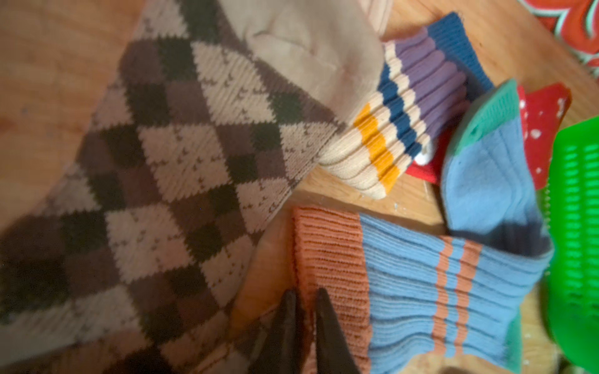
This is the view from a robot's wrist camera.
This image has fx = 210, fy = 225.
1. What is the Euclidean distance between the surface at [169, 244] and the surface at [521, 43]? In centimeters, please. Roughly is fine.
35
2. What is the Euclidean distance between the surface at [465, 240] and the surface at [240, 106]? In centimeters, please. Roughly is fine.
15
3. What is the Euclidean distance between the surface at [450, 290] and the surface at [482, 182]? In centimeters, please. Roughly is fine.
7
4. Please identify which of the surface at [465, 240] and the surface at [240, 106] is nearest the camera.
surface at [240, 106]
5. Can you tell how far the surface at [482, 182] is from the camera? In centimeters, please. Roughly is fine.
14
6. What is the distance between the camera and the surface at [437, 103]? In centimeters, please. Roughly is fine.
13
7. Compute the depth of the surface at [169, 244] in camera coordinates. In centimeters, please. Roughly is fine.
7
